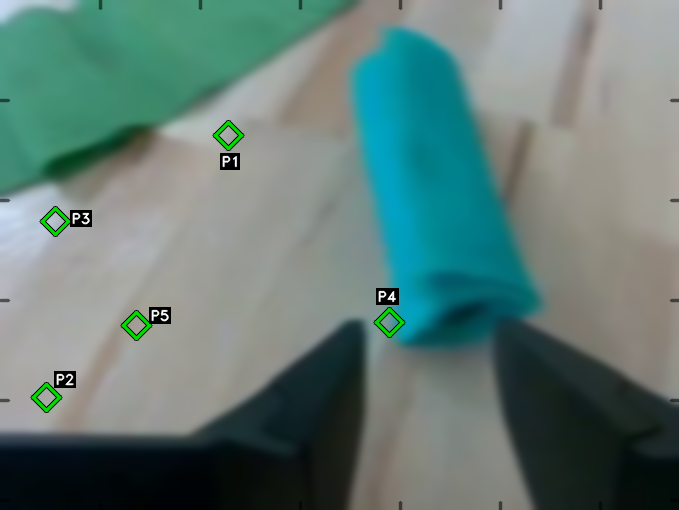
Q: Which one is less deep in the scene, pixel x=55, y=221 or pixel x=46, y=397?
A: pixel x=46, y=397
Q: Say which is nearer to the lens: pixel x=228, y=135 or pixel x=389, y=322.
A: pixel x=389, y=322
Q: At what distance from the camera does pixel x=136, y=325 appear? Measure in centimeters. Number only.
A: 17.4
